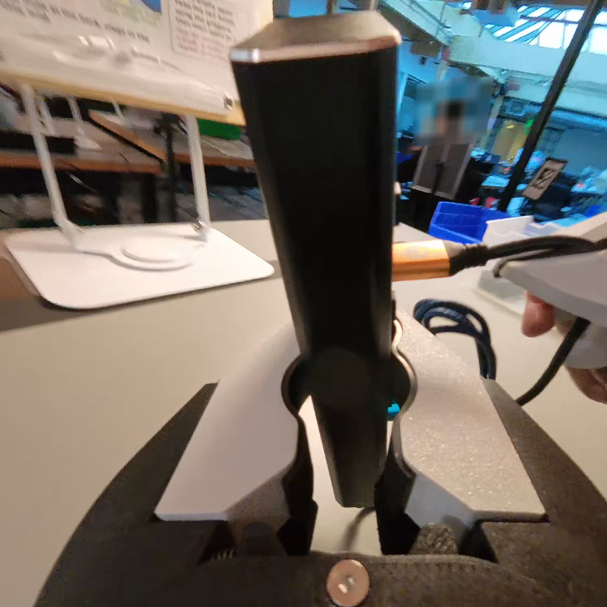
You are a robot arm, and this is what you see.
> So how far away from us is the copper-coloured plug seen at (420, 261) in this picture?
A) 55 millimetres
B) 103 millimetres
B)
> the depth at point (112, 501)?
A) 67 millimetres
B) 137 millimetres
A)
> In this image, is the grey table seen at (65, 404) over 100 millimetres away from the camera?
A) No
B) Yes
B)
> nearer the camera? point (12, 286) or point (524, 462)
A) point (524, 462)
B) point (12, 286)
A)
> How far do you reckon the grey table seen at (65, 404) is from the black USB hub seen at (323, 209)?
A) 237 millimetres
B) 64 millimetres
C) 124 millimetres
D) 454 millimetres
A)
> Is the black USB hub seen at (323, 209) or is point (572, 371) the farther one from the camera?
A) the black USB hub seen at (323, 209)
B) point (572, 371)
B)
> Point (418, 467) and the copper-coloured plug seen at (420, 261): distance?
A) 60 millimetres
B) 221 millimetres
C) 425 millimetres
D) 115 millimetres
A)
